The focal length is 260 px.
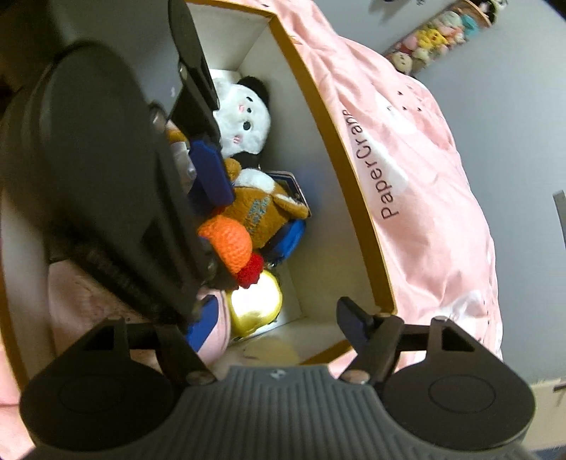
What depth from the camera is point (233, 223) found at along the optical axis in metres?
0.179

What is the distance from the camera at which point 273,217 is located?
0.637ft

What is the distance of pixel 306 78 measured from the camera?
0.188 metres

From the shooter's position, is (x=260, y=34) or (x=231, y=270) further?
(x=260, y=34)

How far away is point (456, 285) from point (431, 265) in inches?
2.51

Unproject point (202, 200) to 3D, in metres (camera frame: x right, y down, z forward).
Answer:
(-0.053, -0.026, 0.174)

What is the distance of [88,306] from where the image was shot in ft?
0.395

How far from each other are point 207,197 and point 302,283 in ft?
0.400

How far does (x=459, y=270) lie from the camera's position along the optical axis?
12.26 inches

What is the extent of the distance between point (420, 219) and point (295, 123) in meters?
0.214

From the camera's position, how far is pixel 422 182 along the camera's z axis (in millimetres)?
344

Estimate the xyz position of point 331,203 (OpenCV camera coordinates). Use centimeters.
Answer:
(3.9, -2.7, 19.8)

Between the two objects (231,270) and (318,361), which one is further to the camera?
(231,270)

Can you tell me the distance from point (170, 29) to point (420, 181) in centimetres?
36.2

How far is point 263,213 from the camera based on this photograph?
0.621 ft

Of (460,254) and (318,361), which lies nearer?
(318,361)

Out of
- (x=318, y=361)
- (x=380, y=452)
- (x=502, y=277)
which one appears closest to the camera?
(x=380, y=452)

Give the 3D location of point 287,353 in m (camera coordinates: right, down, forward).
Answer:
(0.004, 0.071, 0.153)

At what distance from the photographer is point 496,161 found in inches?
48.09

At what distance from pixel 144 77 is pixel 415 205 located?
337mm

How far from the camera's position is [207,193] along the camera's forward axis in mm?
168

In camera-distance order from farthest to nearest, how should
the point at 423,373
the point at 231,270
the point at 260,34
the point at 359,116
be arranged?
the point at 359,116
the point at 260,34
the point at 231,270
the point at 423,373

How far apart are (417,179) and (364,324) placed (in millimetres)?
320
